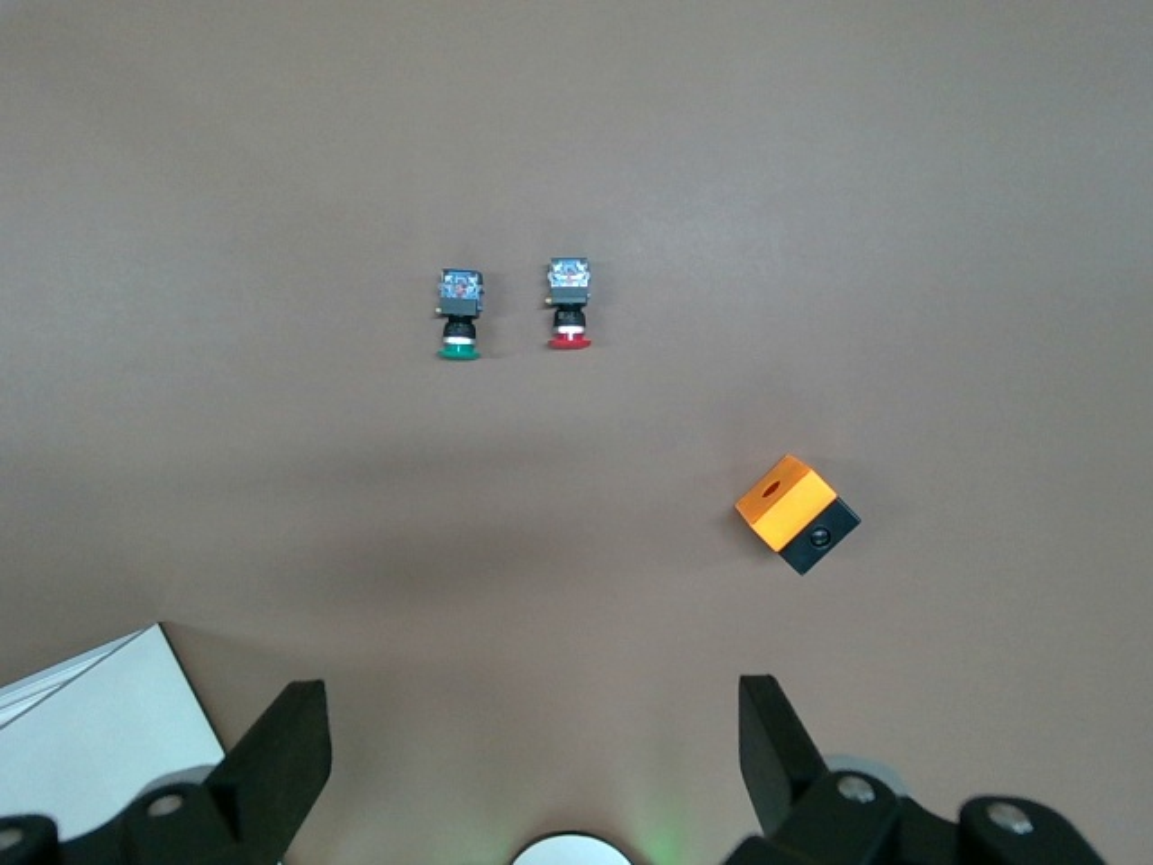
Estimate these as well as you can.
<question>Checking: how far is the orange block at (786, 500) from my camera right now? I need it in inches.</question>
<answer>Approximately 23.6 in.</answer>
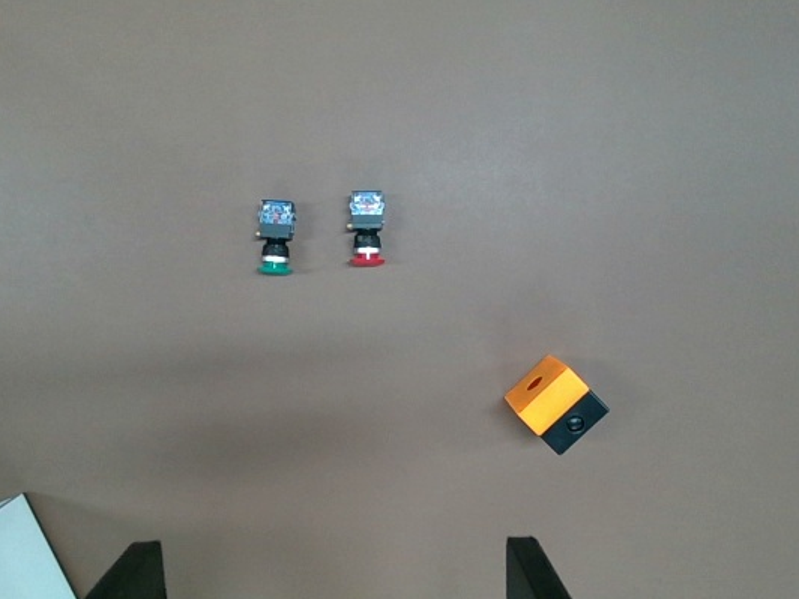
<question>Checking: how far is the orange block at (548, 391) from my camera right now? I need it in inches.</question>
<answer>Approximately 23.6 in.</answer>
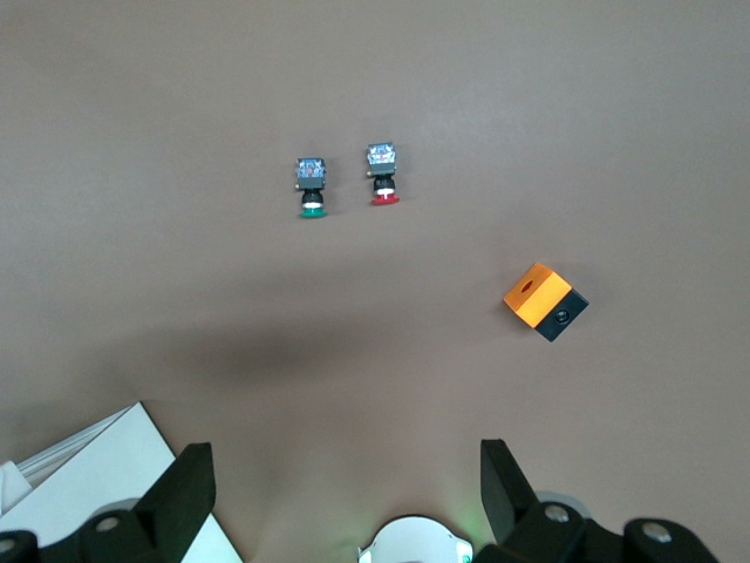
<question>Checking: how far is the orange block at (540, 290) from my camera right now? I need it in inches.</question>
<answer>Approximately 23.0 in.</answer>
